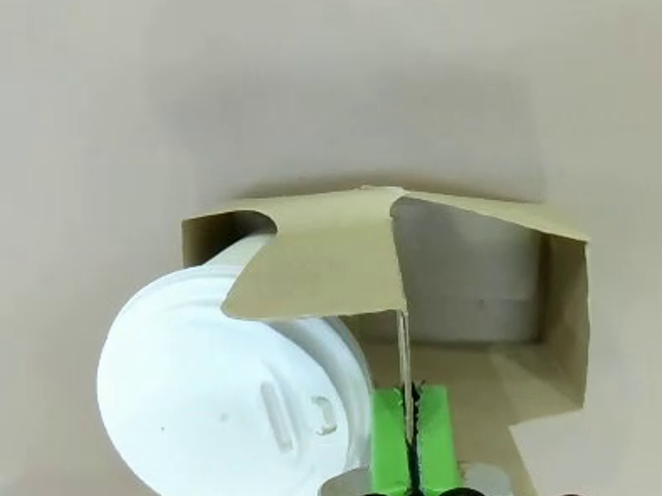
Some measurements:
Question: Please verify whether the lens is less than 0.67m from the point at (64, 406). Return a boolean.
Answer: true

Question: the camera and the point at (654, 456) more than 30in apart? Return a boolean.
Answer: false

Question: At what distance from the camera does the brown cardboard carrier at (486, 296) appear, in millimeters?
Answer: Estimated at 341mm.

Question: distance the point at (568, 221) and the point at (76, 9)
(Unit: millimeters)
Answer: I'd say 316mm.

